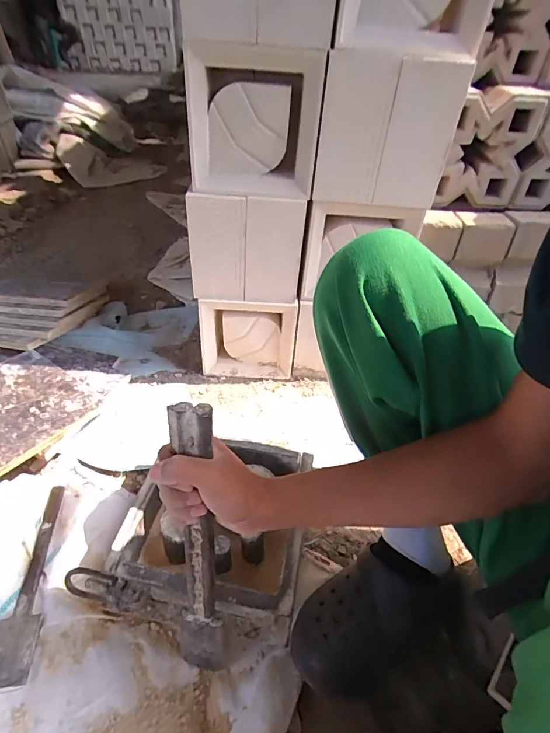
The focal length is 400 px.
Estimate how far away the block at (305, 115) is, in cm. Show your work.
Edges: (254, 44), (254, 196)
Actual span ≈ 25.6 cm
Apparent span = 196 - 44 = 152 px
Distance = focal length · actual span / apparent span = 400 · 25.6 / 152 = 67.4 cm
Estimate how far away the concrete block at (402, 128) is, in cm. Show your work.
Edges: (401, 57), (384, 206)
Actual span ≈ 24.3 cm
Apparent span = √((401 - 384)² + (206 - 57)²) = 150 px
Distance = focal length · actual span / apparent span = 400 · 24.3 / 150 = 64.8 cm
